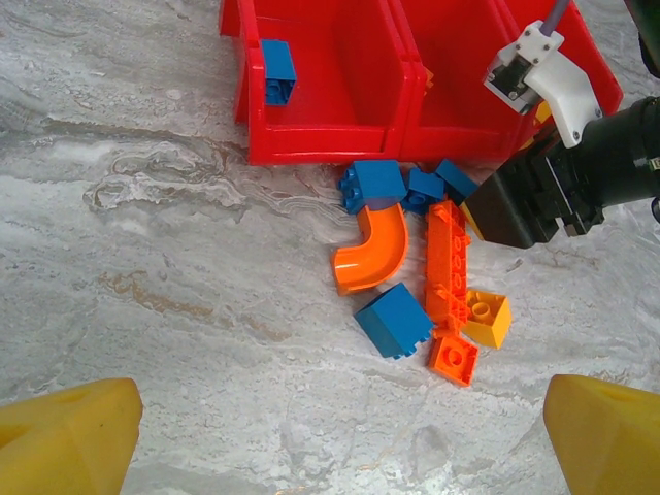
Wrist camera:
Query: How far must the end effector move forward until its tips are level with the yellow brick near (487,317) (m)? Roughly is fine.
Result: 0.19 m
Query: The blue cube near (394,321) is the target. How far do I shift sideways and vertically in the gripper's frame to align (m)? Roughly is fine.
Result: 0.04 m to the right, then 0.09 m down
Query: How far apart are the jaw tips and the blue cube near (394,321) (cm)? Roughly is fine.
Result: 18 cm
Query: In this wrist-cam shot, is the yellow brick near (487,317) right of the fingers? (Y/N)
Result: Y
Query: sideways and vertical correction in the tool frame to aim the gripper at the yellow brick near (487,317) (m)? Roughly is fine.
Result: 0.11 m to the right, then 0.11 m down
